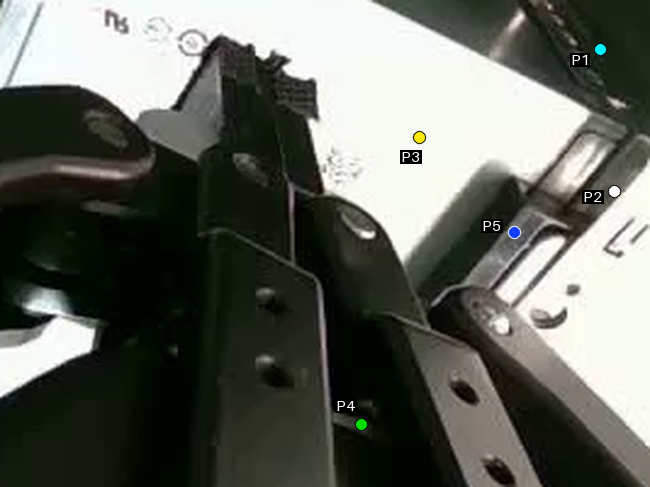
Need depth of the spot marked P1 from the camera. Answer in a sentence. The camera is 26.2 centimetres from the spot marked P1.
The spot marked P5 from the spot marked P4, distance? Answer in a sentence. It's about 13.9 centimetres.
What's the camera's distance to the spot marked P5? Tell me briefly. Roughly 22.8 centimetres.
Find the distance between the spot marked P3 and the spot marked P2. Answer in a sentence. I'd say 4.4 centimetres.
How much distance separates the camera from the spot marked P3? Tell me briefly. Close to 22.3 centimetres.
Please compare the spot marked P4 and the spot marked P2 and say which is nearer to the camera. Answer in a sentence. The spot marked P4 is in front.
